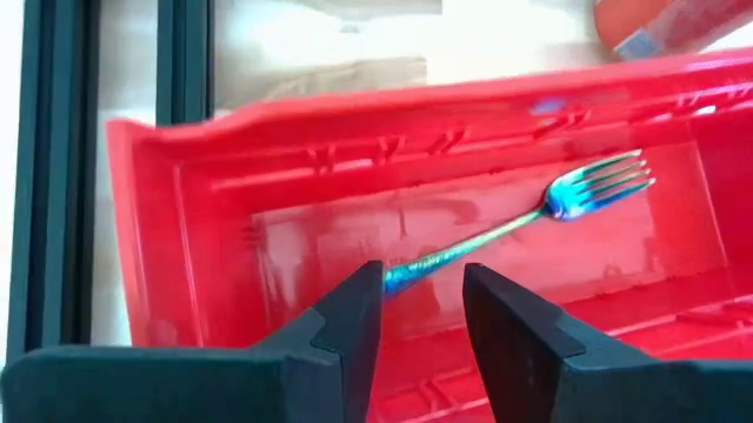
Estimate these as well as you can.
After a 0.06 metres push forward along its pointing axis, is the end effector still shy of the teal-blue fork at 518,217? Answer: yep
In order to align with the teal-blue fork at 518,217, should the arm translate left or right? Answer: right
